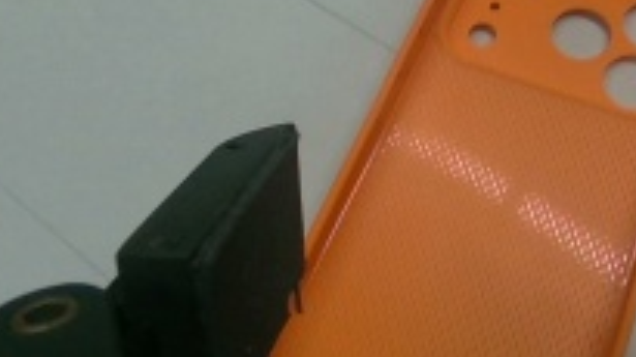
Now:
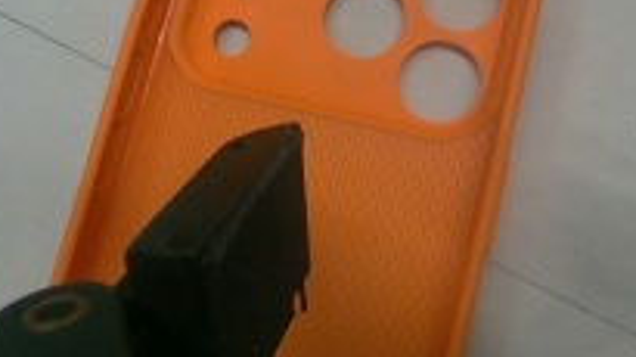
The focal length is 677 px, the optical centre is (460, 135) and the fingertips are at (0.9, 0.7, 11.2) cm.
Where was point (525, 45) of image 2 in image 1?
out of view
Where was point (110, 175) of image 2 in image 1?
[390, 110]
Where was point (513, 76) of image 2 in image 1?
out of view
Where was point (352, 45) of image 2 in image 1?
[569, 50]
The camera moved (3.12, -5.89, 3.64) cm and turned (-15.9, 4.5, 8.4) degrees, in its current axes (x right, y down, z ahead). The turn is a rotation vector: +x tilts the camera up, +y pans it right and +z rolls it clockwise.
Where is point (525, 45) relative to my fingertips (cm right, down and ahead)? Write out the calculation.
In image 1: out of view, so can't triangulate
Depth: about 13.4 cm
Right of the camera = (x - centre x) * depth / focal length = (525 - 460) * 13.4 / 677 = 1.3 cm
Down from the camera = (y - centre y) * depth / focal length = (45 - 135) * 13.4 / 677 = -1.8 cm
Offset = (right, down, depth) - fingertips = (1.3, -1.8, 13.4) - (0.9, 0.7, 11.2) = (0.4, -2.5, 2.2) cm
Is that point where the fingertips would close? no
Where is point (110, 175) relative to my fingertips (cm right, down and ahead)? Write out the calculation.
In image 1: (390, 110)
Lens distortion: small
Without the rotation = (390, 110) rotated by (15.9, -4.5, -8.4) degrees = (313, -70)
Parallax in y = -70 - 175 = -245 px
Pixels from centre = -70 - 135 = -205 px
Depth = (focal length * move down - pixels from centre * move ahead) / parallax = (677 * (-5.89) - (-205) * 3.64) / (-245) = (-3987.53 - (-746.2)) / (-245) = -3241.33 / (-245) = 13.2 cm
Right of the camera = (x - centre x) * depth / focal length = (110 - 460) * 13.2 / 677 = -6.8 cm
Down from the camera = (y - centre y) * depth / focal length = (175 - 135) * 13.2 / 677 = 0.8 cm
Offset = (right, down, depth) - fingertips = (-6.8, 0.8, 13.2) - (0.9, 0.7, 11.2) = (-7.7, 0.1, 2.0) cm
Is that point where the fingertips would close? no
